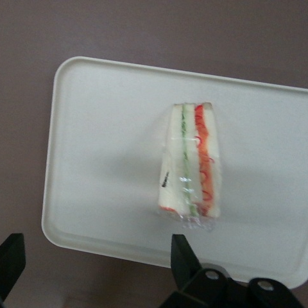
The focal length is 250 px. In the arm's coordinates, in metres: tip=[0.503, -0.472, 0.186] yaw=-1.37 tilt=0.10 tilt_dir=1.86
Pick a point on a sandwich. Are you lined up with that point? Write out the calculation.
Sandwich: at (192, 163)
Where the gripper would land: (123, 172)
Error right in the picture ≈ 0.082 m
Error up in the picture ≈ 0.025 m
Picture right, in the arm's axes = (cos(yaw), sin(yaw)) = (cos(-1.37), sin(-1.37)) = (0.199, -0.980)
Picture up, in the arm's axes = (-sin(yaw), cos(yaw)) = (0.980, 0.199)
Move = error right · picture right + error up · picture up = 0.082 · (0.199, -0.980) + 0.025 · (0.980, 0.199) = (0.041, -0.075) m
Target = tip + move = (0.503, -0.472) + (0.041, -0.075) = (0.544, -0.547) m
Distance to move = √(0.041² + (-0.075)²) = 0.085 m
Lined up (within 0.02 m)? 0.085 ≥ 0.02, so no
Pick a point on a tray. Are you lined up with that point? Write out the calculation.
Tray: at (104, 161)
Where the gripper would land: (123, 172)
Error right in the picture ≈ -0.024 m
Error up in the picture ≈ 0.015 m
Picture right, in the arm's axes = (cos(yaw), sin(yaw)) = (cos(-1.37), sin(-1.37)) = (0.199, -0.980)
Picture up, in the arm's axes = (-sin(yaw), cos(yaw)) = (0.980, 0.199)
Move = error right · picture right + error up · picture up = -0.024 · (0.199, -0.980) + 0.015 · (0.980, 0.199) = (0.010, 0.027) m
Target = tip + move = (0.503, -0.472) + (0.010, 0.027) = (0.513, -0.445) m
Distance to move = √(0.010² + 0.027²) = 0.029 m
Lined up (within 0.02 m)? 0.029 ≥ 0.02, so no
